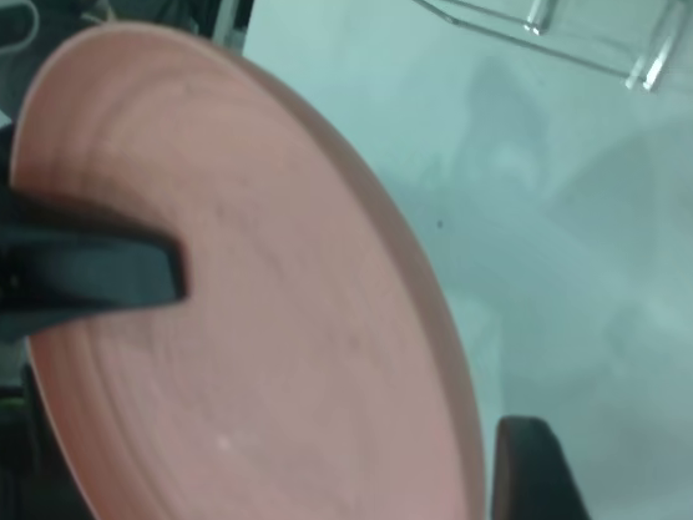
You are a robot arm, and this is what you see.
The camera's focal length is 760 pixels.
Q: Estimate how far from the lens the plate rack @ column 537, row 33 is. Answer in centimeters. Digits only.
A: 38
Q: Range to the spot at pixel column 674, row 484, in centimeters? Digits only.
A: 31
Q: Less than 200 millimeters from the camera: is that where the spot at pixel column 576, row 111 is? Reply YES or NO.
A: NO
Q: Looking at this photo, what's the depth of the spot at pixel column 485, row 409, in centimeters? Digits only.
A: 41
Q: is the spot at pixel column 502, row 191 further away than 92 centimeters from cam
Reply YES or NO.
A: NO
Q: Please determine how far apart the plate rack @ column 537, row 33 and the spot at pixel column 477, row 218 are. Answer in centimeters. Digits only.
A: 10
